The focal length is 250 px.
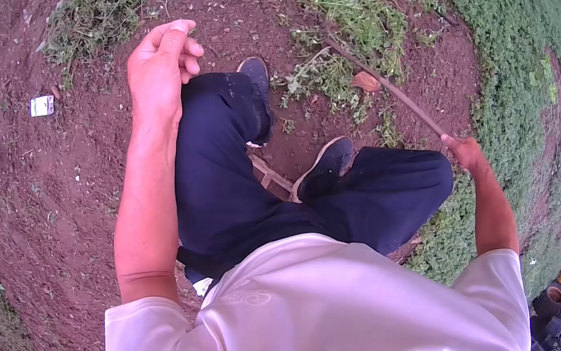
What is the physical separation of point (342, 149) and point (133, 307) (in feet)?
2.325

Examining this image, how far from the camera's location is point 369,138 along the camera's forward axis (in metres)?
0.842

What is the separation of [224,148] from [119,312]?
24.9cm

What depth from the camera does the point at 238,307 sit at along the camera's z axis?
21.5cm

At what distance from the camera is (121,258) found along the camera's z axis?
10.26 inches

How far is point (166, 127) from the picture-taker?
9.59 inches

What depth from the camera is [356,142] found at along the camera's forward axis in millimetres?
815

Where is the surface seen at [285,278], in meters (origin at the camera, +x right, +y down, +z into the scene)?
(0.005, 0.121, 0.277)

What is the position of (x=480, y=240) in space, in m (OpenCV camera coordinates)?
(0.368, 0.115, 0.335)

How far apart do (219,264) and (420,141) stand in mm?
876

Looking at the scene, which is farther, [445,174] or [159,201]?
[445,174]

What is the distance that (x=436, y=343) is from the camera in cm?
14.3

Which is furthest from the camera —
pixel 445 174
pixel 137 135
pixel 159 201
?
pixel 445 174

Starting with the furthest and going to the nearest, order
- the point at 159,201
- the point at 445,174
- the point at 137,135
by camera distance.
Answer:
the point at 445,174 → the point at 159,201 → the point at 137,135

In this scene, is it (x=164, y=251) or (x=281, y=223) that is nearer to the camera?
(x=164, y=251)

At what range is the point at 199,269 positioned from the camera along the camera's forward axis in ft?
1.372

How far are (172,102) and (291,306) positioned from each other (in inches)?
9.31

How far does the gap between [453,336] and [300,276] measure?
0.189 meters

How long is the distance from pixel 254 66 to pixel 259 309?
636 mm

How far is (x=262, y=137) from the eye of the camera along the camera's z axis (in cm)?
69.6

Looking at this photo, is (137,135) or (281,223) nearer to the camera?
(137,135)

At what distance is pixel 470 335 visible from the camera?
0.140 metres

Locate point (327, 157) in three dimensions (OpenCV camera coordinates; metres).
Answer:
(0.146, -0.055, 0.760)
